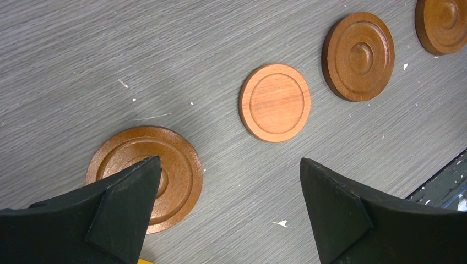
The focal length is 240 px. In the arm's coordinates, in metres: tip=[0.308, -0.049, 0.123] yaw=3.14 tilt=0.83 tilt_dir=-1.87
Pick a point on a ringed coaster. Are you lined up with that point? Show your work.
Ringed coaster: pixel (357, 58)
Going straight down, the gripper lands at: (199, 141)
Gap right in the picture ~ 0.201 m
Gap up in the picture ~ 0.099 m
Picture right, in the arm's axes = (cos(yaw), sin(yaw)) = (cos(3.14), sin(3.14)) = (-1.000, 0.002)
Picture up, in the arm's axes = (-sin(yaw), cos(yaw)) = (-0.002, -1.000)
Move = gap right * picture right + gap up * picture up = 0.201 * (-1.000, 0.002) + 0.099 * (-0.002, -1.000) = (-0.201, -0.099) m
New position = tip + move = (0.308, -0.049) + (-0.201, -0.099) = (0.107, -0.148) m
Distance to move = sqrt((-0.201)**2 + (-0.099)**2) = 0.224 m
Lined up (within 0.02 m)? 0.224 >= 0.02, so no
